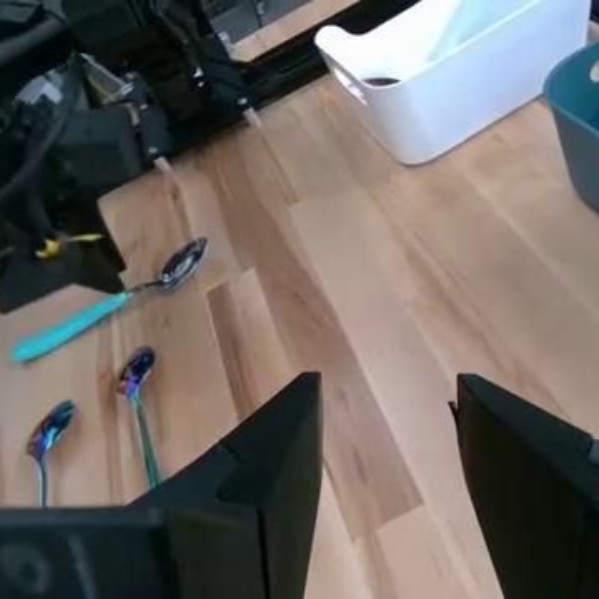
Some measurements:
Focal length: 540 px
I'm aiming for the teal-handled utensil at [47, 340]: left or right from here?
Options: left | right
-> left
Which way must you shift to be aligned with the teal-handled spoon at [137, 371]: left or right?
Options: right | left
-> left
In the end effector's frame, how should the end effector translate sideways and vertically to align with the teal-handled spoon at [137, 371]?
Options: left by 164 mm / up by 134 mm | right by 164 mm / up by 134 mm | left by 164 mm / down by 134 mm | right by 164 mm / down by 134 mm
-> left by 164 mm / down by 134 mm
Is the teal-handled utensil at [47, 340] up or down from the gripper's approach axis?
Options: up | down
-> down
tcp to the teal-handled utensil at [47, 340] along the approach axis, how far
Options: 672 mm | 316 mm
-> 316 mm
